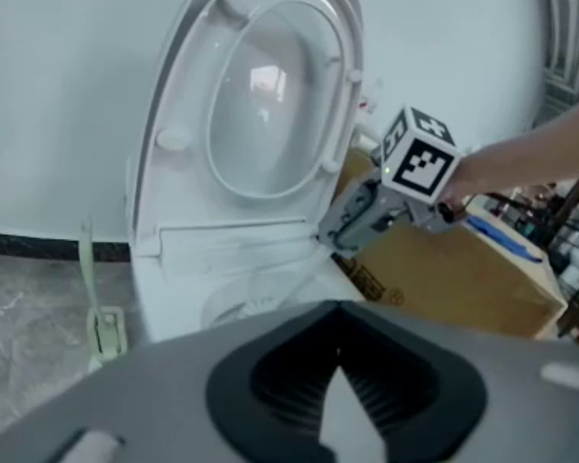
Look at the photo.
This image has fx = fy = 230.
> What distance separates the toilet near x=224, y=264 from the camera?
Approximately 39.4 centimeters.
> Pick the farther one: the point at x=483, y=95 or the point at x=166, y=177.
The point at x=483, y=95.
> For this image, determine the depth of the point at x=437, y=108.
Approximately 94.5 centimeters.
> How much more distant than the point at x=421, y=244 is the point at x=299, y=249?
Approximately 10.6 centimeters.
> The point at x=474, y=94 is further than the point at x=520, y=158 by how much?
Approximately 85.2 centimeters.
